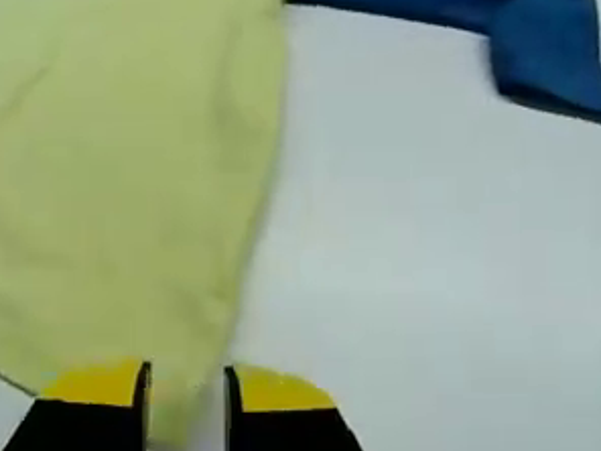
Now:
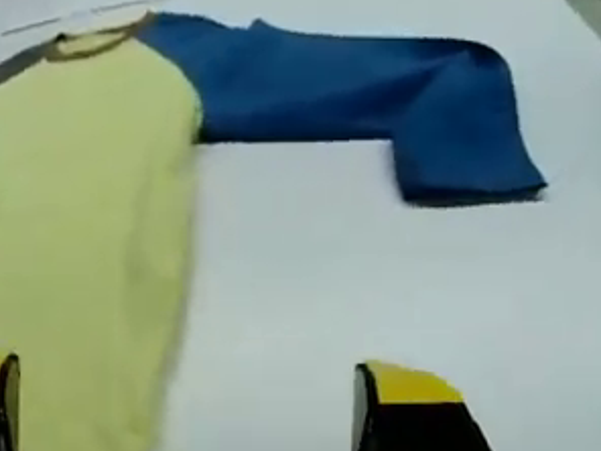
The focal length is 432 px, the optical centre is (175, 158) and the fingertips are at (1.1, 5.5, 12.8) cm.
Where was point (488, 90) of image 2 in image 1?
[574, 12]
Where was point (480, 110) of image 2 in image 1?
[567, 29]
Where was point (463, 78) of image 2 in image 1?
out of view
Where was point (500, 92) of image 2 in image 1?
[586, 17]
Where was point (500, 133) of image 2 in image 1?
[586, 55]
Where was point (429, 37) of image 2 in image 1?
out of view
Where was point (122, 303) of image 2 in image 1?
[204, 153]
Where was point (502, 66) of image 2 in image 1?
out of view
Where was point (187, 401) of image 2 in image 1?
[276, 258]
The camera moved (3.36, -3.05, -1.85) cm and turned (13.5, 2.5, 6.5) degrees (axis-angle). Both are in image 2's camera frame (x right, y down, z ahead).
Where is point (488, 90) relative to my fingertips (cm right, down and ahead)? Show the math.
Same point in image 1: (574, 12)
Lens distortion: too large to triangulate
Estimated depth ≈ 22.0 cm
Right of the camera ≈ 19.9 cm
Down from the camera ≈ -4.3 cm
From the fingertips = (right, down, depth) - fingertips = (19.9, -4.3, 22.0) - (1.1, 5.5, 12.8) = (18.8, -9.8, 9.2) cm
Would the fingertips close on that exact spot? no
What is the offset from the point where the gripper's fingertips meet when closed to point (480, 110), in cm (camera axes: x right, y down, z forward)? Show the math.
Same point in image 1: (567, 29)
Lens distortion: too large to triangulate
Estimated depth ≈ 21.5 cm
Right of the camera ≈ 18.6 cm
Down from the camera ≈ -2.9 cm
From the fingertips = (right, down, depth) - fingertips = (18.6, -2.9, 21.5) - (1.1, 5.5, 12.8) = (17.5, -8.4, 8.7) cm
Would the fingertips close on that exact spot? no
